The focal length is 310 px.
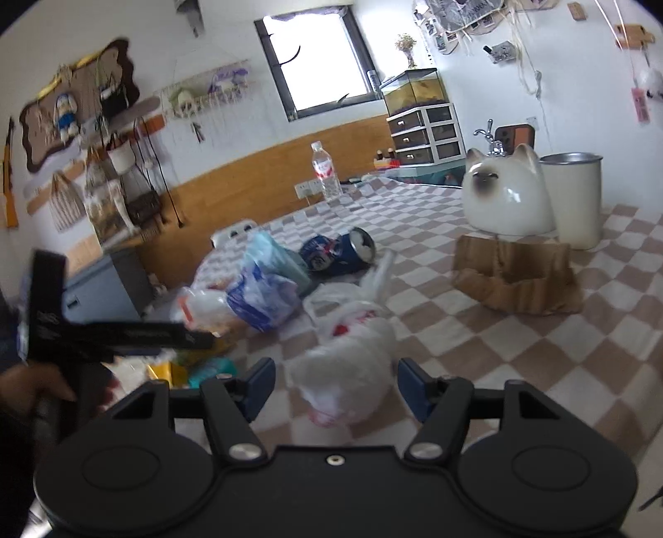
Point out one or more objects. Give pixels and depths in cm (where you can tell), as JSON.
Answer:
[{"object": "cream cup", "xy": [573, 198], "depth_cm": 24.7}, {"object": "white plastic bag", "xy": [348, 355]}]

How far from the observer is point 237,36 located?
1317 mm

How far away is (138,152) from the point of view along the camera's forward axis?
1366mm

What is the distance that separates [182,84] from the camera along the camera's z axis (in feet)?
4.303

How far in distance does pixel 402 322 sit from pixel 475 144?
52.75 inches

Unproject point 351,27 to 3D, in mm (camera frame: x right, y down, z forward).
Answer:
(85, -1751, 1530)

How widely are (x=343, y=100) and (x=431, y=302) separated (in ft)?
5.944

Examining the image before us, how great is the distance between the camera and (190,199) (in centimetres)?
155.9

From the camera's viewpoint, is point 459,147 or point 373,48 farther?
point 373,48

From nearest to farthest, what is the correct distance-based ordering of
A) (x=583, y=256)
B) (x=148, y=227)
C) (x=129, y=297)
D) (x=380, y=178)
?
(x=583, y=256)
(x=380, y=178)
(x=129, y=297)
(x=148, y=227)

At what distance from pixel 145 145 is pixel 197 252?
2.394ft

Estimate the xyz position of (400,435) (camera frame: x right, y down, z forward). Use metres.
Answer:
(0.036, 0.087, 0.164)

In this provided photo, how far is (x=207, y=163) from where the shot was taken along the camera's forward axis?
153.1cm

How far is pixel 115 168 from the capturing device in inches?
52.06

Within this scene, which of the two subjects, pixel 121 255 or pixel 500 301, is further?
pixel 121 255

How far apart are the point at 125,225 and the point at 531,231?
180.0 cm

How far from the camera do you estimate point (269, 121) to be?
1.561m

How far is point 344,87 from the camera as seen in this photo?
1685 millimetres
